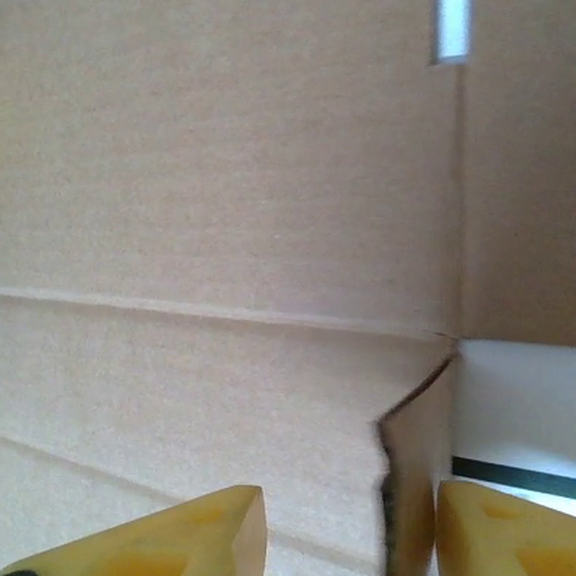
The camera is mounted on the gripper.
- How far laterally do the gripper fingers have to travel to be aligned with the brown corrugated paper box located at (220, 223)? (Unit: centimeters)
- Roughly 3.1 centimeters left.
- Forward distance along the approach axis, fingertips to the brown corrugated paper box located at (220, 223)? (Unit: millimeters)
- 65 millimeters more.
